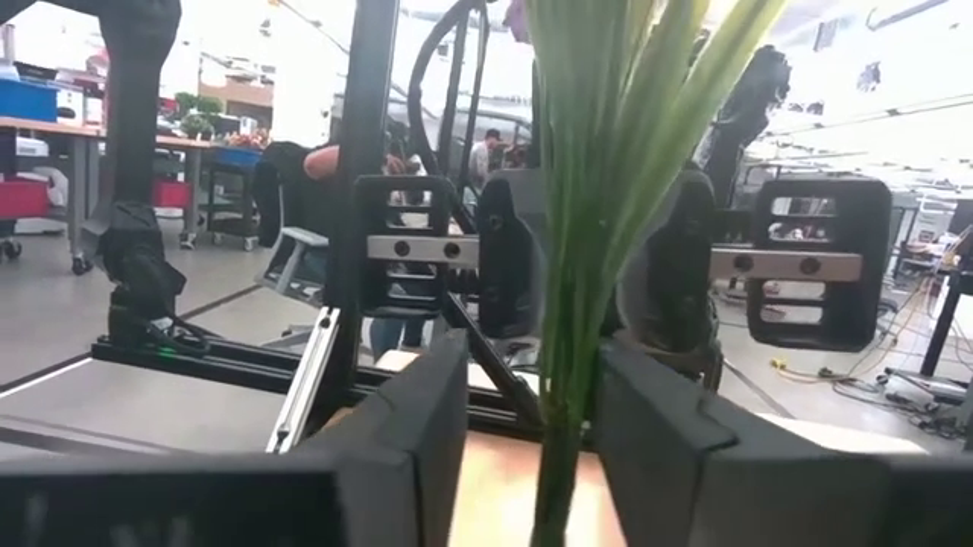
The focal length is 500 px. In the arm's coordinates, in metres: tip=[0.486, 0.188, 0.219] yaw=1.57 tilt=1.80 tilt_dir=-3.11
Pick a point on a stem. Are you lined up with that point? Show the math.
Stem: pixel (563, 432)
Going straight down, the gripper lands at: (532, 354)
Offset right in the picture ~ 0.009 m
Offset up in the picture ~ -0.004 m
Picture right, in the arm's axes = (cos(yaw), sin(yaw)) = (cos(1.57), sin(1.57)) = (0.001, 1.000)
Picture up, in the arm's axes = (-sin(yaw), cos(yaw)) = (-1.000, 0.001)
Move = offset right * picture right + offset up * picture up = 0.009 * (0.001, 1.000) + (-0.004) * (-1.000, 0.001) = (0.004, 0.009) m
Goal = tip + move = (0.486, 0.188) + (0.004, 0.009) = (0.490, 0.197) m
Length of the move = sqrt(0.004**2 + 0.009**2) = 0.010 m
Lined up (within 0.02 m)? 0.010 < 0.02, so yes
